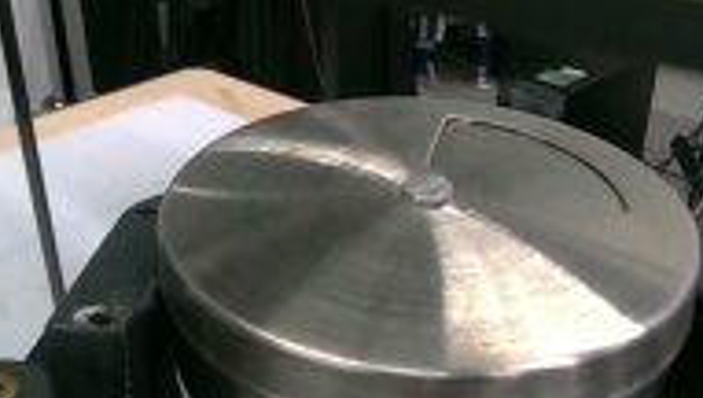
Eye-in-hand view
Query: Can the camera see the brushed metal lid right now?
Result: Yes
